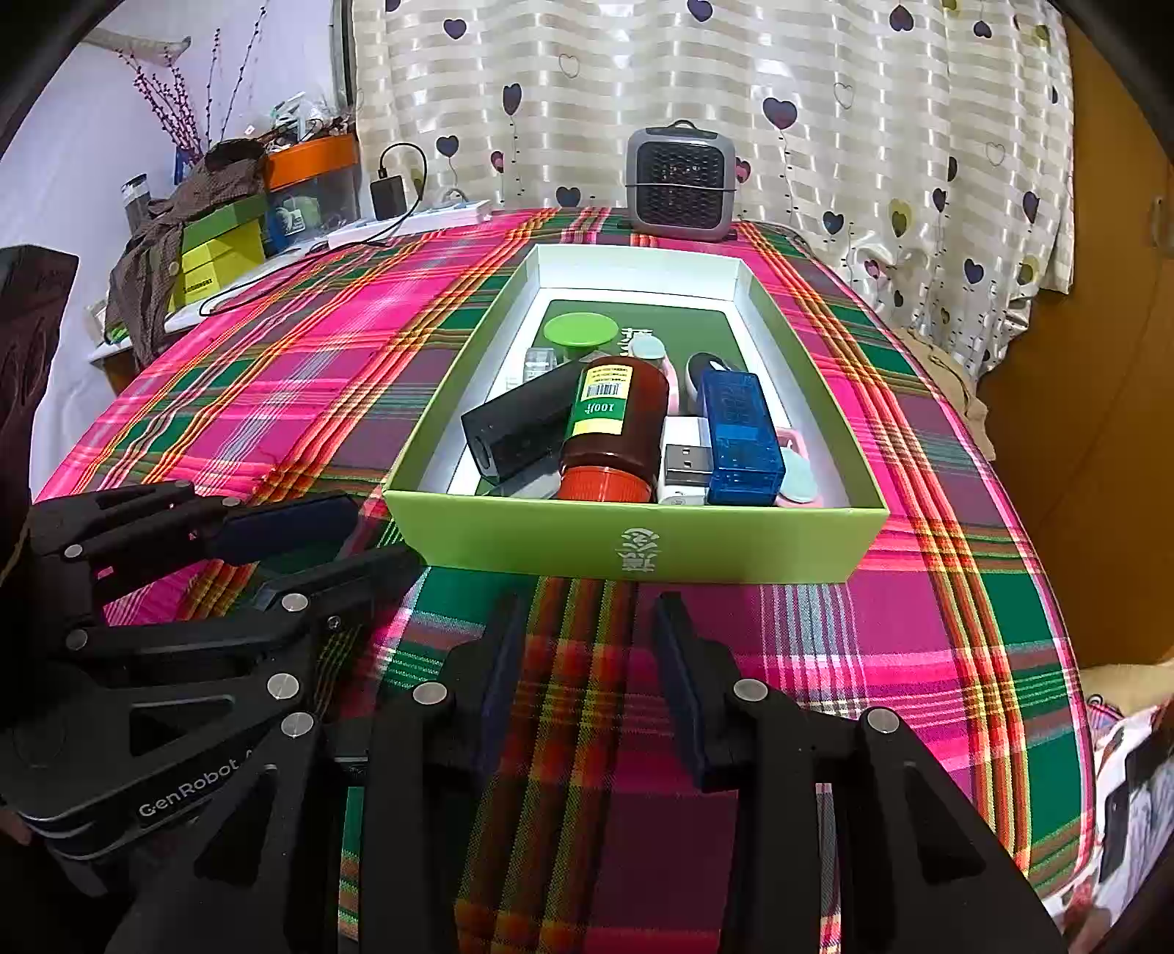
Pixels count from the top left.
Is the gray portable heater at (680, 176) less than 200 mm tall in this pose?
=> yes
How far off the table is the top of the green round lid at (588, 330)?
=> approximately 31 mm
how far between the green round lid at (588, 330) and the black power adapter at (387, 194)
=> approximately 568 mm
